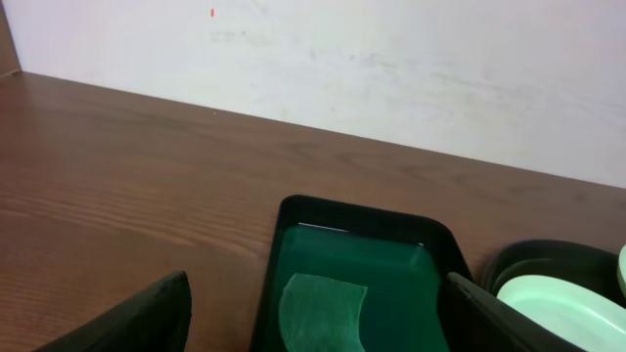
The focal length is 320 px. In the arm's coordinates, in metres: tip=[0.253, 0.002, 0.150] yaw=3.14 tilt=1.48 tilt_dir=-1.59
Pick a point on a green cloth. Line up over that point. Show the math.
Green cloth: pixel (323, 299)
Spot straight below the gripper: below the picture
Gap right in the picture ~ 0.033 m
Gap up in the picture ~ 0.100 m
Picture right, in the arm's axes = (cos(yaw), sin(yaw)) = (cos(3.14), sin(3.14)) = (-1.000, 0.002)
Picture up, in the arm's axes = (-sin(yaw), cos(yaw)) = (-0.002, -1.000)
Move = gap right * picture right + gap up * picture up = 0.033 * (-1.000, 0.002) + 0.100 * (-0.002, -1.000) = (-0.033, -0.100) m
Goal = tip + move = (0.253, 0.002) + (-0.033, -0.100) = (0.220, -0.098) m
Distance to move = sqrt((-0.033)**2 + (-0.100)**2) = 0.105 m
Already lined up (within 0.02 m)? 0.105 >= 0.02, so no
